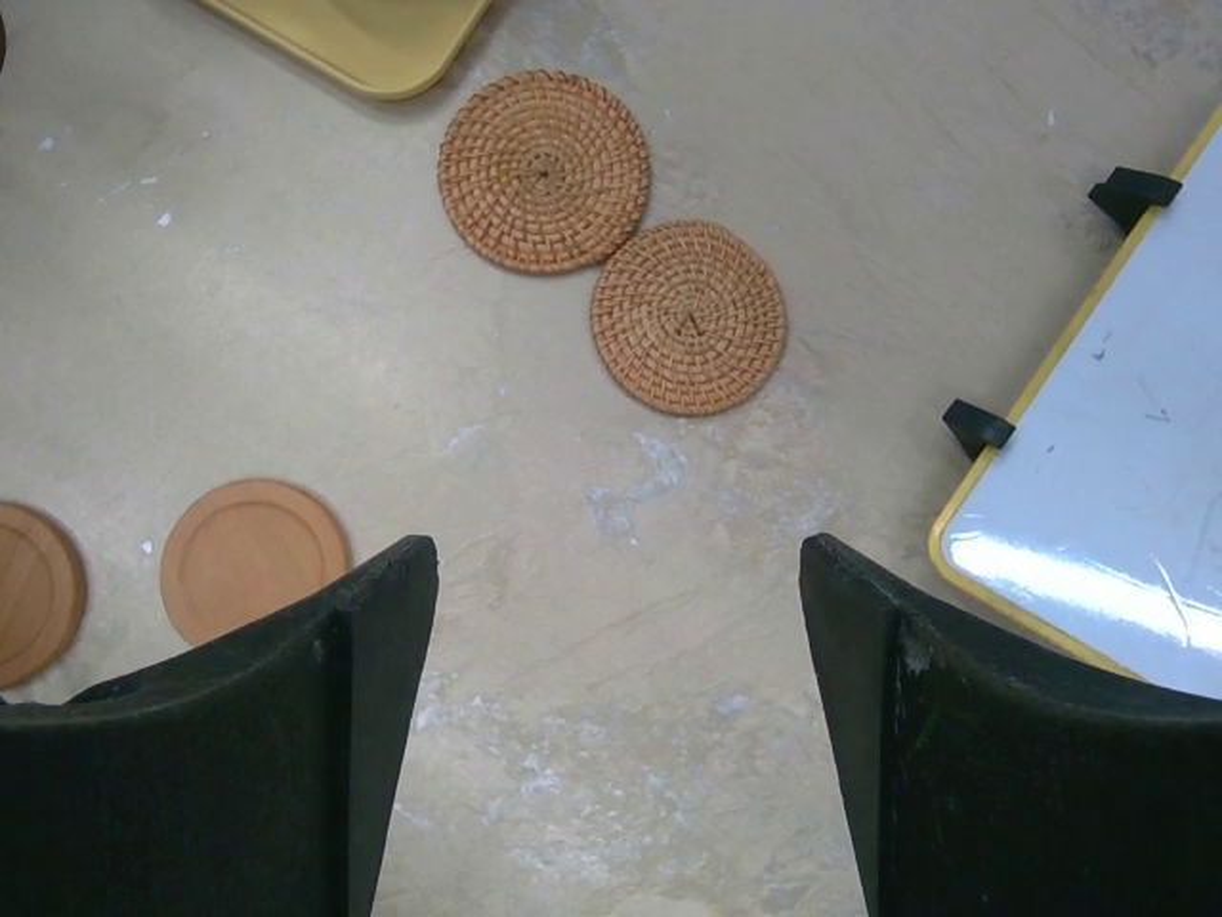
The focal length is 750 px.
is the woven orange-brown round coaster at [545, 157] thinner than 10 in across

yes

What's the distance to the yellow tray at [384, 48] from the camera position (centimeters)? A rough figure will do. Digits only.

38

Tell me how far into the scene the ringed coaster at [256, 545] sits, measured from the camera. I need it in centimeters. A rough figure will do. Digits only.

36

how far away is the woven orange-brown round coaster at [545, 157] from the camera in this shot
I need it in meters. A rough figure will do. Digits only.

0.38

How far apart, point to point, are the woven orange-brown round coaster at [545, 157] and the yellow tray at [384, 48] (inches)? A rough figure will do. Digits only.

4

